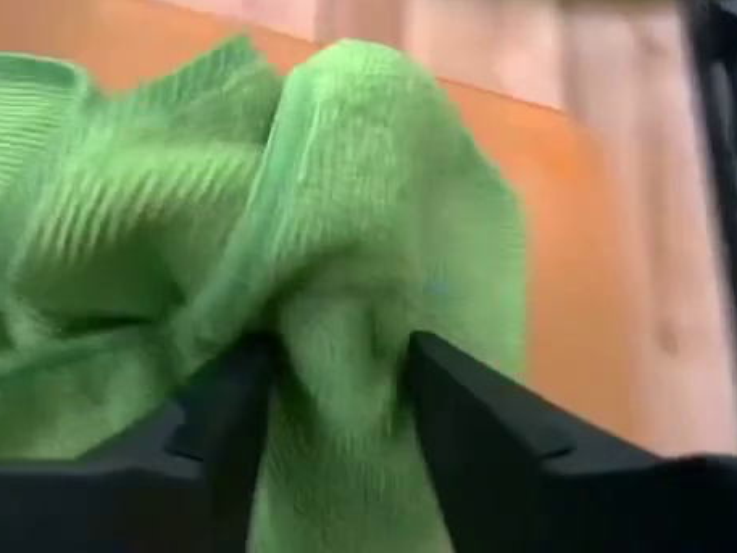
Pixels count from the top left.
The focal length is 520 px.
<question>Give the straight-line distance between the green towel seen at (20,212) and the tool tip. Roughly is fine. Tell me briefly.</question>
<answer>70 millimetres away.</answer>
